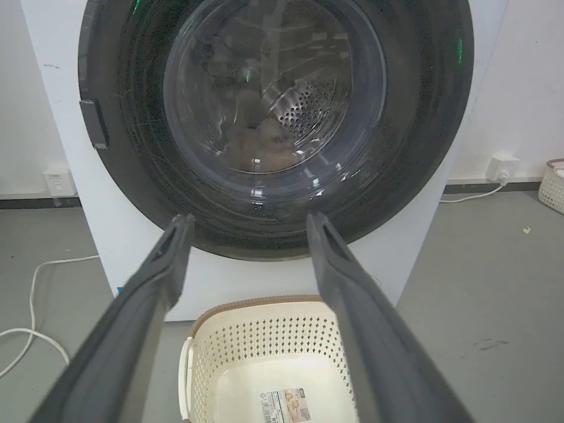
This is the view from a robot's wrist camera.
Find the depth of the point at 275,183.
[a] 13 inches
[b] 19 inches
[b] 19 inches
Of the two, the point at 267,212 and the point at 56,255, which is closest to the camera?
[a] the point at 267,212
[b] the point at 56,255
[a] the point at 267,212
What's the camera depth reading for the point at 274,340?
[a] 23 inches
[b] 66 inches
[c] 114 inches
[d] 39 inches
[a] 23 inches
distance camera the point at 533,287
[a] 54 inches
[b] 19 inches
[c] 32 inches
[c] 32 inches
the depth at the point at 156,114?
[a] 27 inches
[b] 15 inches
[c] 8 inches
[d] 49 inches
[b] 15 inches
